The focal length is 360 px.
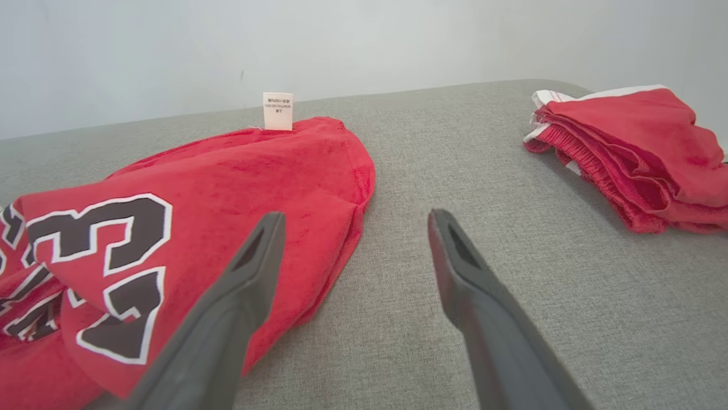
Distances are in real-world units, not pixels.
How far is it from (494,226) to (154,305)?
0.662 ft

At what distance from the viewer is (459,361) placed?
0.575 feet

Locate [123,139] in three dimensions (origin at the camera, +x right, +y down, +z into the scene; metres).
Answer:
(-0.263, -0.072, 0.389)

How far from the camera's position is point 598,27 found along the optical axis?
569mm

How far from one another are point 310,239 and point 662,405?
7.65 inches

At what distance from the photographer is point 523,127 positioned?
13.67 inches

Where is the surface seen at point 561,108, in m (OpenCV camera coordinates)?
(0.154, -0.076, 0.275)

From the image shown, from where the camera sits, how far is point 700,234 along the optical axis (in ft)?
0.732

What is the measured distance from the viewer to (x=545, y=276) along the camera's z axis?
0.208 metres

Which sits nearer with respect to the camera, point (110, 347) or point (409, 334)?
point (110, 347)

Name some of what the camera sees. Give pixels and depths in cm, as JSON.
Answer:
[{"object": "jersey", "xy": [193, 213], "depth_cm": 18.6}]

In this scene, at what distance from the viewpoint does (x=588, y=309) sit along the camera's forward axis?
0.625 ft

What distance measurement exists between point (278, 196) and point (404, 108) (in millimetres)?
222

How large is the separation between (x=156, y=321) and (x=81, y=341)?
29 millimetres

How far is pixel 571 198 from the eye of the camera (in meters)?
0.256

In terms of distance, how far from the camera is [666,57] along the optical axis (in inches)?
23.74

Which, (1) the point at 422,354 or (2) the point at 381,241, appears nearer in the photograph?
(1) the point at 422,354
